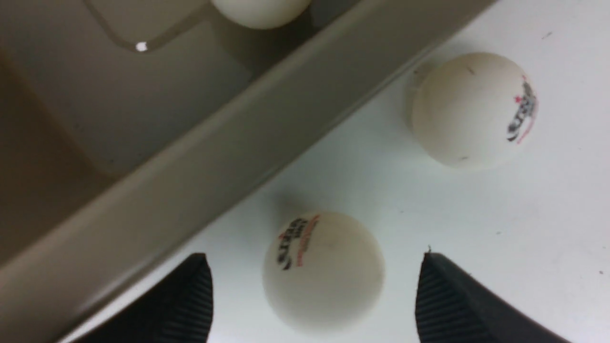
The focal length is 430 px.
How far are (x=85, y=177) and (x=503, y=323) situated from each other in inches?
5.19

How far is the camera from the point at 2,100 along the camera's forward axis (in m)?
0.139

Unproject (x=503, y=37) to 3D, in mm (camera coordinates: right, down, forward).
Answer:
(79, -56, 174)

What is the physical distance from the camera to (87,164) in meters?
0.151

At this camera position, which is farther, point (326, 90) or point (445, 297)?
point (445, 297)

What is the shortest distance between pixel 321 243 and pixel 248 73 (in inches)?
2.87

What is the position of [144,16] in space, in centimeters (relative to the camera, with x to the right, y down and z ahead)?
(-6.0, -5.9, 15.9)

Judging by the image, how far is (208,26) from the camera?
161 mm

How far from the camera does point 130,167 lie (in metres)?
0.155

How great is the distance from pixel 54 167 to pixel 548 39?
7.48 inches

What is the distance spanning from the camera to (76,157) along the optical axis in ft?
0.492

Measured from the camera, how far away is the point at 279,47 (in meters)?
0.162

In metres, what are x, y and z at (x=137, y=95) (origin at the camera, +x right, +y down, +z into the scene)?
(-0.062, -0.030, 0.156)

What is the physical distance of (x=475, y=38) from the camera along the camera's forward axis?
17.3cm

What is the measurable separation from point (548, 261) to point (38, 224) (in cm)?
17.5

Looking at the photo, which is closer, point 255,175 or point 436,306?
point 255,175

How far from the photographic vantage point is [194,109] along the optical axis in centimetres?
15.8

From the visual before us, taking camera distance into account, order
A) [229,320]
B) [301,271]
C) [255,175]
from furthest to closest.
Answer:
[229,320] > [301,271] > [255,175]

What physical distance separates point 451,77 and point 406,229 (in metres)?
0.060

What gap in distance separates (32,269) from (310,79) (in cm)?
5.4

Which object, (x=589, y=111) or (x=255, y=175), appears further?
(x=589, y=111)

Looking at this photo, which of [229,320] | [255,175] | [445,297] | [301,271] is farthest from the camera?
[229,320]

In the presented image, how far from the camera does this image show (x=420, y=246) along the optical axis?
165 millimetres
